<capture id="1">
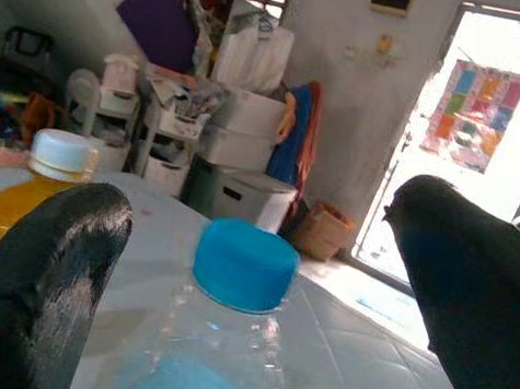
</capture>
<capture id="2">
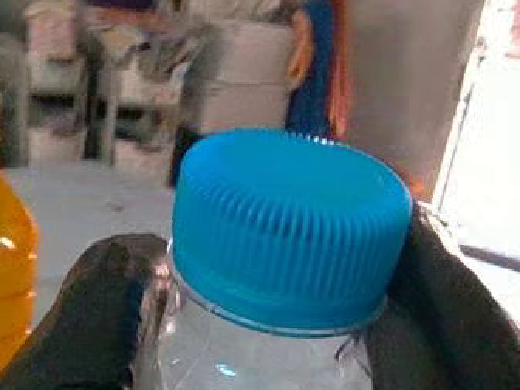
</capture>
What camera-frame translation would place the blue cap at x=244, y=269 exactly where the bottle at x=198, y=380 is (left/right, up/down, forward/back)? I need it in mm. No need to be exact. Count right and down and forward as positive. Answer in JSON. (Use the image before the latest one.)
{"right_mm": -13, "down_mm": 32, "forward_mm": 3}
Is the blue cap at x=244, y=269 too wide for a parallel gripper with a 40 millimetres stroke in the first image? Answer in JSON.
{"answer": false}
